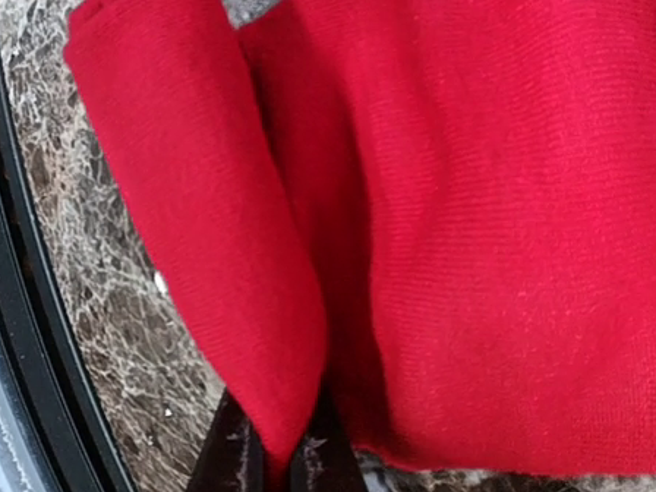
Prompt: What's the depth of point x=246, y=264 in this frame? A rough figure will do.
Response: 7 centimeters

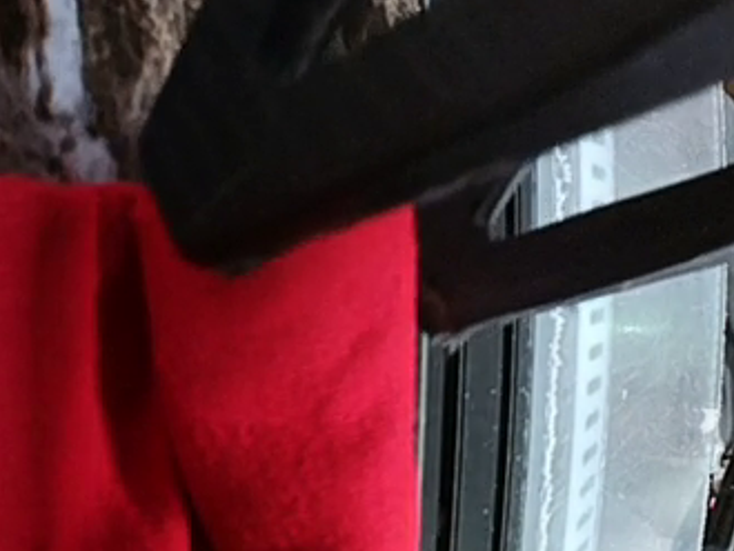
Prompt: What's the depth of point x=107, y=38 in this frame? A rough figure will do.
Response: 8 centimeters

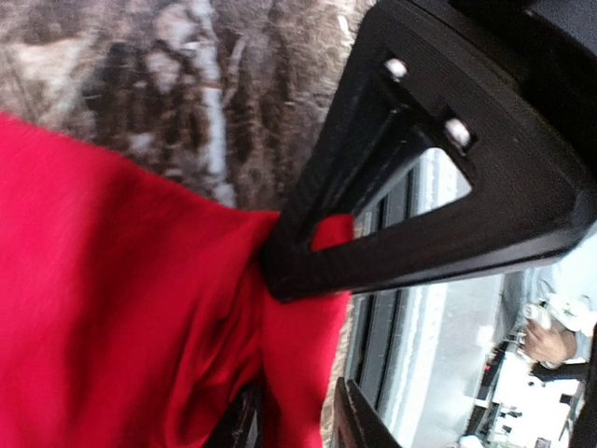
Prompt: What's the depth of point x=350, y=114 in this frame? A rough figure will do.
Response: 7 centimeters

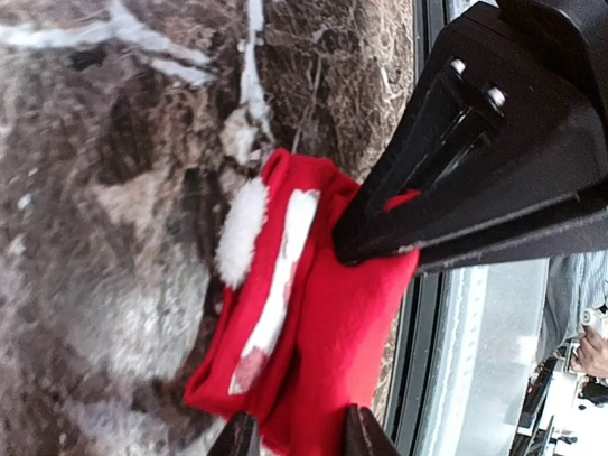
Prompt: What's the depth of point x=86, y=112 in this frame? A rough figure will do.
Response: 7 centimeters

